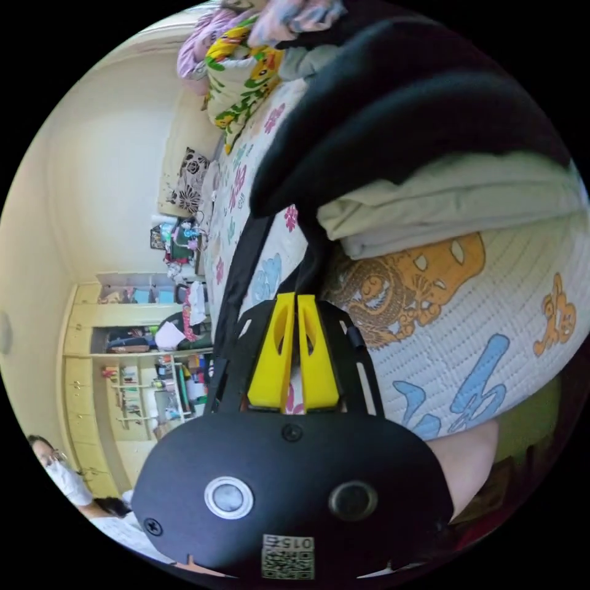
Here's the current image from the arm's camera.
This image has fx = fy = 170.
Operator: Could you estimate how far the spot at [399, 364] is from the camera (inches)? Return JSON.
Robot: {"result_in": 5.3}
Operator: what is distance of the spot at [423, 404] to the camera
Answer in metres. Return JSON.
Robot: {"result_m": 0.111}
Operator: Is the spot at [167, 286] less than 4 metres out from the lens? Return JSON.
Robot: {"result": true}
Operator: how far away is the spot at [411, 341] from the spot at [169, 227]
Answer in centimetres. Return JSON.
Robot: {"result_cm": 227.0}
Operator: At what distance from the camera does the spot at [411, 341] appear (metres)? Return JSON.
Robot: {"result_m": 0.127}
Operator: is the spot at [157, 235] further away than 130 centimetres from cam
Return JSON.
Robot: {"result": true}
